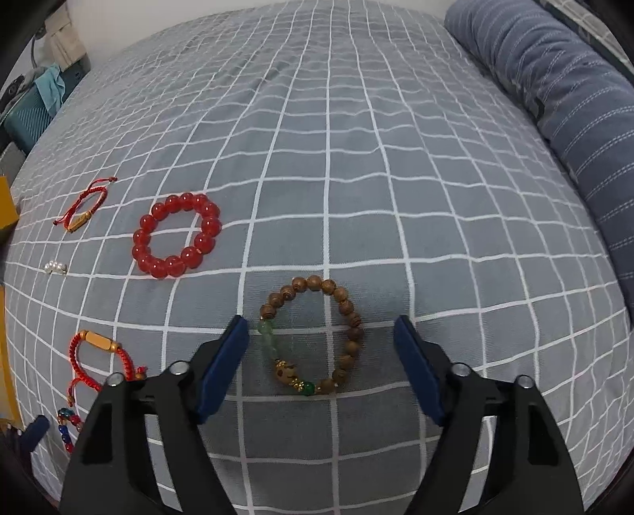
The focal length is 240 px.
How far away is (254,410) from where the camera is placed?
106 millimetres

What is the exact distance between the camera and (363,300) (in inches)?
5.31

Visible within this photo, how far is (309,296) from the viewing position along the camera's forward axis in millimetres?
135

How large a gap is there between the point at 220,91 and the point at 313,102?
5.72 inches

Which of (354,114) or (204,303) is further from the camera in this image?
(354,114)

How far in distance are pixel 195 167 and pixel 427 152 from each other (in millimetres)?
213

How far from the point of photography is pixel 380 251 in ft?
0.489

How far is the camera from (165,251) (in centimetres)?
14.9

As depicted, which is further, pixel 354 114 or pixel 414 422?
pixel 354 114

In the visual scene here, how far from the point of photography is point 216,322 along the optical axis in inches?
4.97

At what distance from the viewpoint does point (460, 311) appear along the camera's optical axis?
13.1cm

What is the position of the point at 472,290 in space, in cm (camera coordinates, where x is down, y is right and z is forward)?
(2.1, 9.6, 13.7)

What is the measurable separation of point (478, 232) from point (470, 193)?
1.62 inches

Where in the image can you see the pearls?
(56,267)

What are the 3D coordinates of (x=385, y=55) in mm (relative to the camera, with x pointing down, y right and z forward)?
(-384, 116, 333)

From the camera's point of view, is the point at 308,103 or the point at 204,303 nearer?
the point at 204,303

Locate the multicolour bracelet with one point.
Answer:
(67,426)

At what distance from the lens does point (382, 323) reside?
0.425 ft

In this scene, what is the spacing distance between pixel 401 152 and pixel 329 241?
116 millimetres
